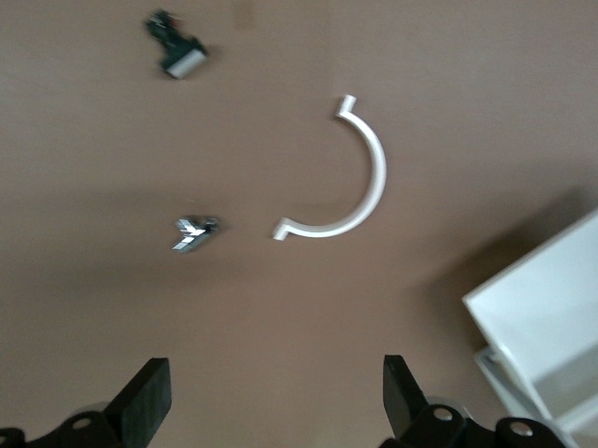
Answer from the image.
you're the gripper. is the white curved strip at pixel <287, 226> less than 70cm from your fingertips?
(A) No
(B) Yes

(B) Yes

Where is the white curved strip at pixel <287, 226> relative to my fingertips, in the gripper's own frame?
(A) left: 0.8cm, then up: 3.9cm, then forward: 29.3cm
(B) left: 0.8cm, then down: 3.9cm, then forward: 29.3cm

(A) left: 0.8cm, then up: 3.9cm, then forward: 29.3cm

